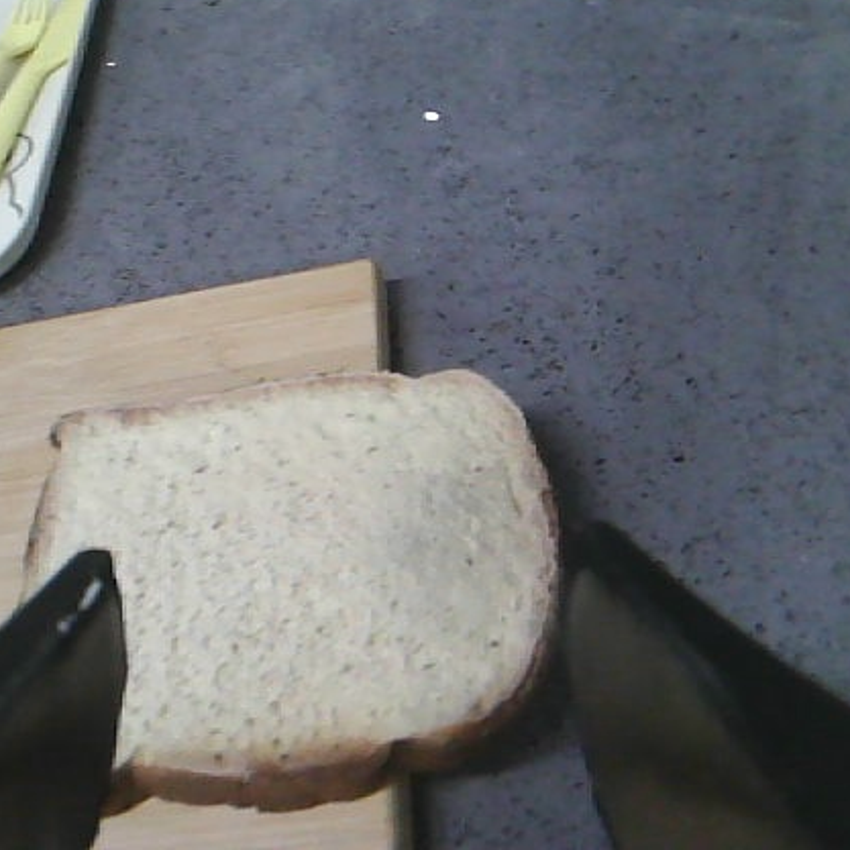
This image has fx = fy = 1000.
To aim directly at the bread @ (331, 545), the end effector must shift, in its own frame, down.
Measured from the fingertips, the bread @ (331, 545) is 13 cm away.
